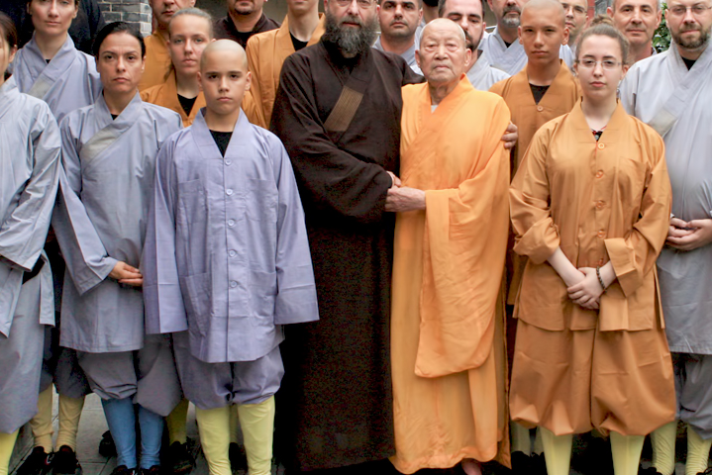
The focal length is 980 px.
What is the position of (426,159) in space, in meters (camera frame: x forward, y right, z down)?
(3.59, 0.26, -0.29)

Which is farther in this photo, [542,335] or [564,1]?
[564,1]

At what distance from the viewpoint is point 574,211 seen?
342cm

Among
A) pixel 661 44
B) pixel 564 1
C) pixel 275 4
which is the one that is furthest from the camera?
pixel 275 4

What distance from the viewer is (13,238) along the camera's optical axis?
3321 millimetres

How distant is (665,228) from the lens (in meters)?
3.41

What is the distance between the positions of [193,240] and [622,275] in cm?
148

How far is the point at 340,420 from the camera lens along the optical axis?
12.0 ft

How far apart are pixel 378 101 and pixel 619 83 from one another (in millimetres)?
918

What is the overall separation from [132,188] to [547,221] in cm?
148

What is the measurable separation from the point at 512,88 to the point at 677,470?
65.5 inches

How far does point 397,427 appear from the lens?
3690 mm

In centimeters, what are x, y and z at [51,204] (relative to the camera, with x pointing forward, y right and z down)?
(343, -106, -12)

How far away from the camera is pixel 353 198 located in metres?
3.53

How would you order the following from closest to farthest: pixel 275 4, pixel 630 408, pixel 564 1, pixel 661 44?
pixel 630 408
pixel 564 1
pixel 661 44
pixel 275 4

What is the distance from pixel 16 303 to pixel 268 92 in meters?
1.28

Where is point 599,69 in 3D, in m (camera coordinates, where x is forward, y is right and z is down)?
(3.36, 0.85, -0.58)

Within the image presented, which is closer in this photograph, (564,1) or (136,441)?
(136,441)

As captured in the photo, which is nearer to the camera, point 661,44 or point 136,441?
point 136,441

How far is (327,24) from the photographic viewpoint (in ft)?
12.0

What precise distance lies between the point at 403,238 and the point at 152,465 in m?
1.25

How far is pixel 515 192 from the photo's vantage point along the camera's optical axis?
3.52 metres

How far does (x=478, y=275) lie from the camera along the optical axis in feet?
11.8
